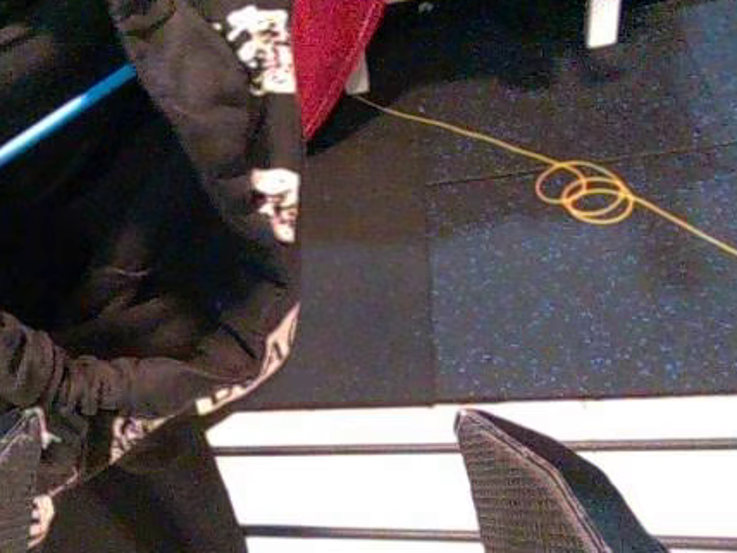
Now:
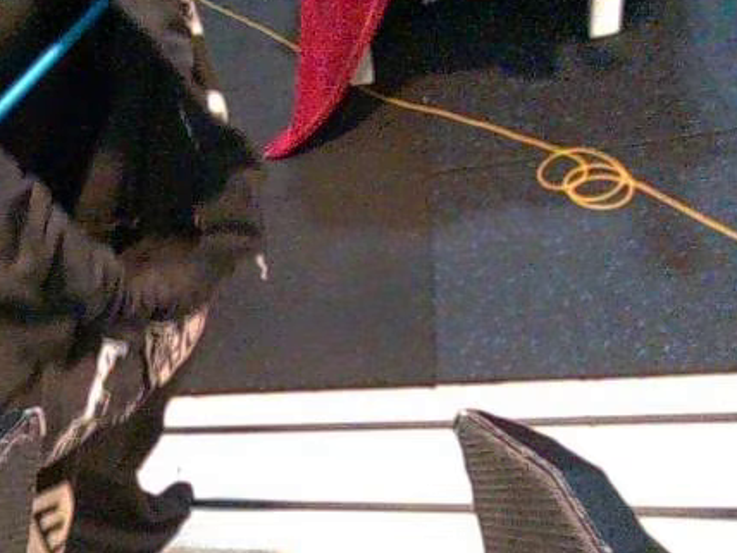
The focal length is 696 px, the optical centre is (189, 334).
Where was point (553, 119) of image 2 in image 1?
[551, 131]
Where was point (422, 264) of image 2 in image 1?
[419, 279]
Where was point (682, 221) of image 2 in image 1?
[682, 237]
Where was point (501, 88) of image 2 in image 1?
[499, 99]
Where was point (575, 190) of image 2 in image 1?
[574, 204]
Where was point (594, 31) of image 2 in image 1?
[592, 42]
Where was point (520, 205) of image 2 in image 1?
[519, 219]
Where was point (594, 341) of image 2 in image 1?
[594, 360]
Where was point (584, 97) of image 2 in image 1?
[582, 109]
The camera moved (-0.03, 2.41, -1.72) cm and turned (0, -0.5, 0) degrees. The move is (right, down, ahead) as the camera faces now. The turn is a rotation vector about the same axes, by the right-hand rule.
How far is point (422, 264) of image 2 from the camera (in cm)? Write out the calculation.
Same point in image 1: (419, 279)
Lens distortion: small
With the camera's turn undone = (419, 279) rotated by (0, 0.5, 0) degrees = (426, 279)
Parallax in y = 279 - 264 = 15 px
Pixels from centre = 279 - 334 = -55 px
Depth = (focal length · move down - pixels from centre · move ahead) / parallax = (696 · 2.41 - (-55) · (-1.72)) / 15 = (1677.36 - 94.6) / 15 = 1582.76 / 15 = 105.5 cm
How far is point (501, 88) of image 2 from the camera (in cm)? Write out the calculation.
Same point in image 1: (499, 99)
Lens distortion: small
With the camera's turn undone = (499, 99) rotated by (0, 0.5, 0) degrees = (506, 98)
Parallax in y = 98 - 88 = 10 px
Pixels from centre = 98 - 334 = -236 px
Depth = (focal length · move down - pixels from centre · move ahead) / parallax = (696 · 2.41 - (-236) · (-1.72)) / 10 = (1677.36 - 405.92) / 10 = 1271.44 / 10 = 127.1 cm
